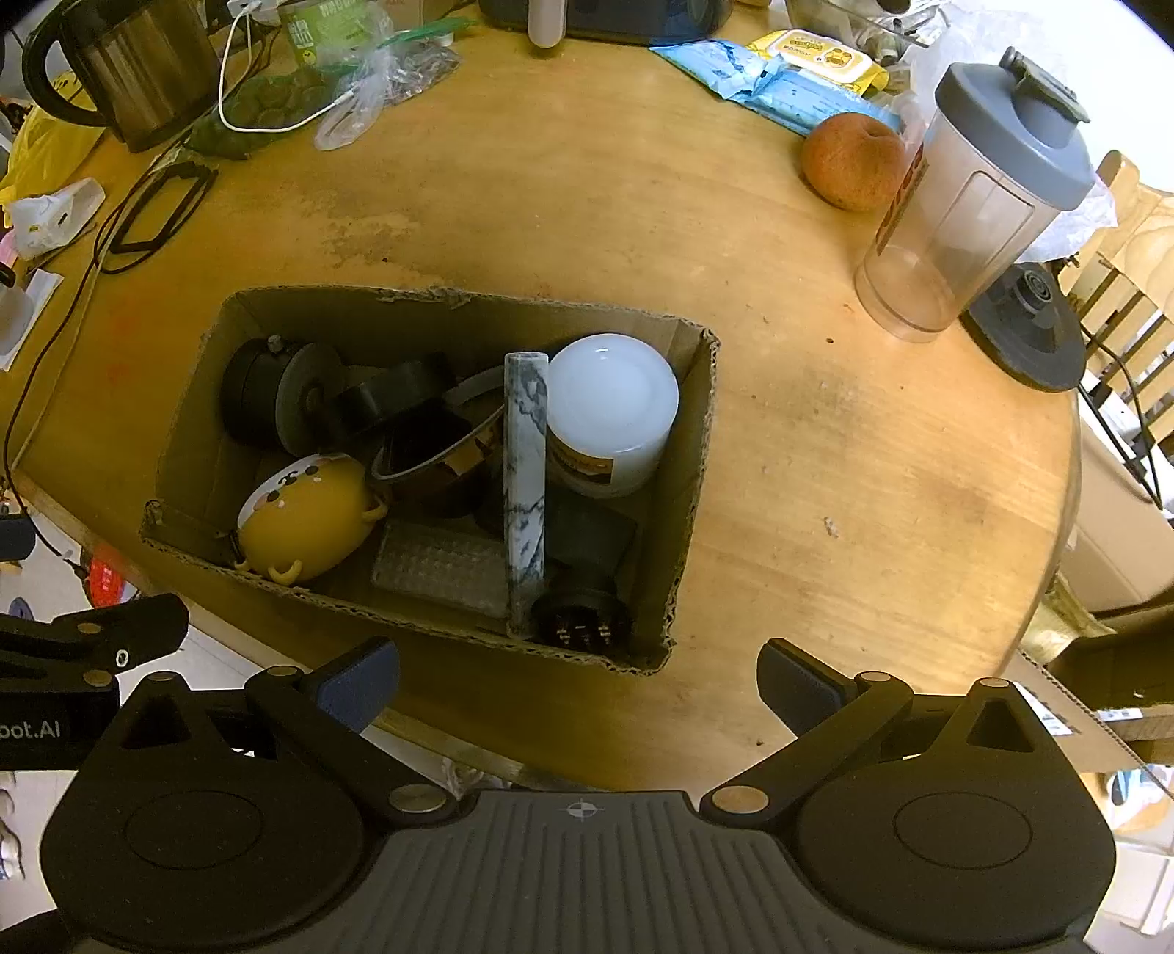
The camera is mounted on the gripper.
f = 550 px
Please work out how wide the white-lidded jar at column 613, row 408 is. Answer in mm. It's about 50mm across.
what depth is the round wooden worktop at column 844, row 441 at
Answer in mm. Depth: 279mm.
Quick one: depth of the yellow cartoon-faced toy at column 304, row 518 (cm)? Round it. Close to 21cm.
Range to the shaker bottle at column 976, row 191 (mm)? Roughly 179mm.
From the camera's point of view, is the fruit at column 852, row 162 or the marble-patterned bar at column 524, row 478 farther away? That's the fruit.
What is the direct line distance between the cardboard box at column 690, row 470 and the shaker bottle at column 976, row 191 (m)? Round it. Roughly 0.20m in a straight line.
